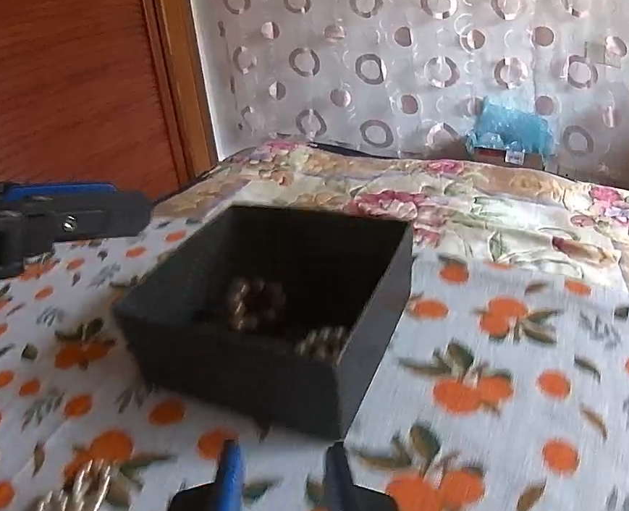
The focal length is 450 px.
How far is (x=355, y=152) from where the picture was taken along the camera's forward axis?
1.476m

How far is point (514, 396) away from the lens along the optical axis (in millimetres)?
210

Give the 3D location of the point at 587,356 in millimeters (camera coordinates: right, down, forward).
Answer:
(166, 52, 228)

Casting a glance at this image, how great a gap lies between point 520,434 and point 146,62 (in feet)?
4.393

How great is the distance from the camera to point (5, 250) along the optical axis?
0.099 metres

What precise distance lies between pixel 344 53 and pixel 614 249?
4.872 feet

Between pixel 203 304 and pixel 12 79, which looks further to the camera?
pixel 12 79

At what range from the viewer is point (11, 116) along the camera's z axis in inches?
31.68

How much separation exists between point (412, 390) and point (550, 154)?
1.874m

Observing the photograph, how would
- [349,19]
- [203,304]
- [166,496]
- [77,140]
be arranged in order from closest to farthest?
[166,496], [203,304], [77,140], [349,19]

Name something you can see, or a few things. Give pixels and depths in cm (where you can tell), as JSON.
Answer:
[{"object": "black box", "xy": [357, 320]}, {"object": "pale bead strand", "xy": [68, 509]}, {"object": "orange-printed sheet", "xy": [574, 437], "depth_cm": 18.2}]

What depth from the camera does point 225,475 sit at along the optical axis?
92mm

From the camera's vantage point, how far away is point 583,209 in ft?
3.502

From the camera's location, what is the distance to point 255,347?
180mm

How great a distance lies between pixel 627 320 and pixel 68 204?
0.326 m

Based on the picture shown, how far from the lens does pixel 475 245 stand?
92.8 cm

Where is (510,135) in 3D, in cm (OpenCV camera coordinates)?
(84.2, -55.0, 176.4)

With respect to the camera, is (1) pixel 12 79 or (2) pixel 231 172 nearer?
(1) pixel 12 79
